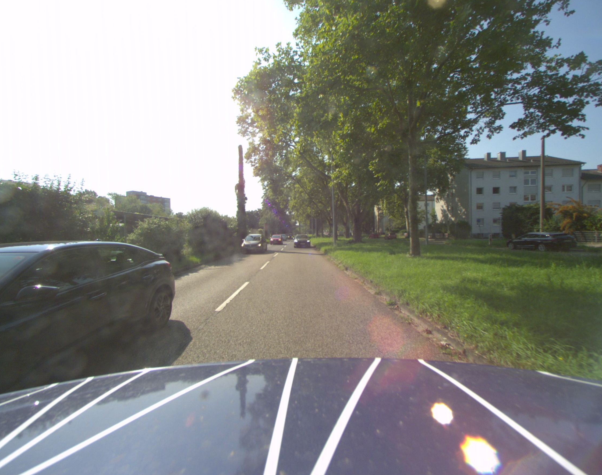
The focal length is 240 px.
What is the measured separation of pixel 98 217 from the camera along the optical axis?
25.5 feet

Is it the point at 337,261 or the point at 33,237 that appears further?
the point at 337,261

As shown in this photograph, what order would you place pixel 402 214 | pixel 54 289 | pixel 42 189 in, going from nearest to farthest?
1. pixel 54 289
2. pixel 42 189
3. pixel 402 214

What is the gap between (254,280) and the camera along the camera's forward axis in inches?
349

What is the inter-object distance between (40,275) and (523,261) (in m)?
11.7

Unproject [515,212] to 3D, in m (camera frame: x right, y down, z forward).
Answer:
(25.35, -2.96, 29.51)

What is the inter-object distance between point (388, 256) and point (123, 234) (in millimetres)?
10661

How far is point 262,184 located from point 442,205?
41.5 m

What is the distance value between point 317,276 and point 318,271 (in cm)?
106

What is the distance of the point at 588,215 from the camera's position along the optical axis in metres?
24.2

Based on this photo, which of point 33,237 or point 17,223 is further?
point 33,237

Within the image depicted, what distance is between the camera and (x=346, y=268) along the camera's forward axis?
9760mm

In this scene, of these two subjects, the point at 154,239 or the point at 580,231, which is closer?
the point at 154,239

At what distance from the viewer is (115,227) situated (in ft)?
27.8

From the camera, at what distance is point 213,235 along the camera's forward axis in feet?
56.4

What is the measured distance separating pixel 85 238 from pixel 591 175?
6872cm

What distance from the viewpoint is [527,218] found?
28.3m

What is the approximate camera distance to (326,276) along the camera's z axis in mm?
8525

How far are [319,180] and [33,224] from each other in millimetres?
31875

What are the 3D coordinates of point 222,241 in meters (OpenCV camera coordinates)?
(-6.21, 0.34, 19.26)

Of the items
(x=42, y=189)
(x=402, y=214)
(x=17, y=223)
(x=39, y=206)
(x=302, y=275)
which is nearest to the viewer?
(x=17, y=223)

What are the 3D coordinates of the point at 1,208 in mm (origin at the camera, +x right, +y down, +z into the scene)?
(-6091, -598, 4829)

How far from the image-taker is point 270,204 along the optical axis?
230 feet
